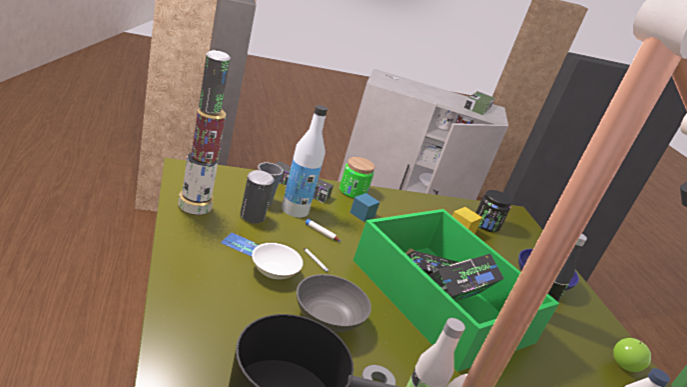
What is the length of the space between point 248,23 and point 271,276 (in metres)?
1.302

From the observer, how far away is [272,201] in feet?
5.190

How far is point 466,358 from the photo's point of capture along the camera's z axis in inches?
47.63

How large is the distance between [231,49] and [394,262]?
4.340ft

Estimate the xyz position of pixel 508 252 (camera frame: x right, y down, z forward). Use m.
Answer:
(0.467, 0.167, 1.711)

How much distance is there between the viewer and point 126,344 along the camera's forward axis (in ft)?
7.206

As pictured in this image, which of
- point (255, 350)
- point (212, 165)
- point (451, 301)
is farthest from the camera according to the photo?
point (212, 165)

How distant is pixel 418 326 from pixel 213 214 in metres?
0.576

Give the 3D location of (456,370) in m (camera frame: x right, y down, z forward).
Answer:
(0.231, 0.362, 1.221)

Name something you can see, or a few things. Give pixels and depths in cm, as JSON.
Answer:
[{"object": "can", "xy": [199, 179], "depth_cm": 140.7}, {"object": "card", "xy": [240, 244], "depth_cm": 139.6}, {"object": "bowl", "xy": [333, 302], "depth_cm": 129.3}]

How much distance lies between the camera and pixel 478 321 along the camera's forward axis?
138.4cm

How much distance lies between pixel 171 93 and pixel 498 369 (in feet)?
7.139

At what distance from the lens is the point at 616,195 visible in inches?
103.58

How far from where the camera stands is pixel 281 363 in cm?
110.0

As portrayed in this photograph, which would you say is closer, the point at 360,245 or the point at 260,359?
the point at 260,359

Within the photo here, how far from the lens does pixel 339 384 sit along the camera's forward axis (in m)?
1.037

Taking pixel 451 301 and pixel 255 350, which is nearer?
pixel 255 350

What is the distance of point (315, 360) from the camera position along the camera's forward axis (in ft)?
3.573
